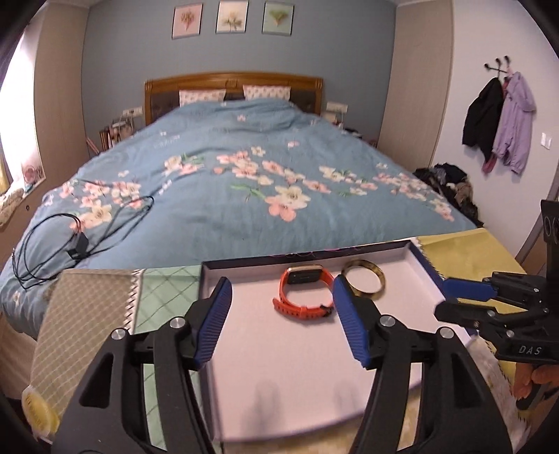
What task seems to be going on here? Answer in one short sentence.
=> A gripper seems to be reaching for ring-shaped items in a tray.
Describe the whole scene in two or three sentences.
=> A bedroom has a bed with a wooden headboard and a blue floral cover, with three small pictures on the grey wall above it and clothes hanging on the wall to the right. In the foreground, a black gripper with blue tips is over a white tray with a dark rim that holds a red ring-shaped item and a brownish one. Another black gripper and part of a hand are visible at the right edge.
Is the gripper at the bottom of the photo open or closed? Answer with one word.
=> Open
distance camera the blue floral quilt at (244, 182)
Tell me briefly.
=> About 21.0 inches from the camera.
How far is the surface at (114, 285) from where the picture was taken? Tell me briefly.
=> Looks like 8.0 inches.
